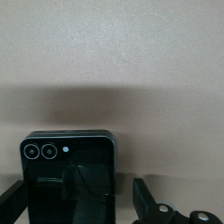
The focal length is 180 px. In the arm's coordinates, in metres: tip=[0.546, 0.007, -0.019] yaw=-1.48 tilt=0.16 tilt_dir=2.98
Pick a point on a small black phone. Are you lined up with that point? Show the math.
Small black phone: at (69, 179)
Where the gripper would land: (80, 182)
Gap right in the picture ≈ -0.005 m
Gap up in the picture ≈ 0.019 m
Picture right, in the arm's axes = (cos(yaw), sin(yaw)) = (cos(-1.48), sin(-1.48)) = (0.091, -0.996)
Picture up, in the arm's axes = (-sin(yaw), cos(yaw)) = (0.996, 0.091)
Move = gap right × picture right + gap up × picture up = -0.005 × (0.091, -0.996) + 0.019 × (0.996, 0.091) = (0.018, 0.007) m
New position = tip + move = (0.546, 0.007) + (0.018, 0.007) = (0.564, 0.014) m
Distance to move = √(0.018² + 0.007²) = 0.019 m
Lined up (within 0.02 m)? 0.019 < 0.02, so yes
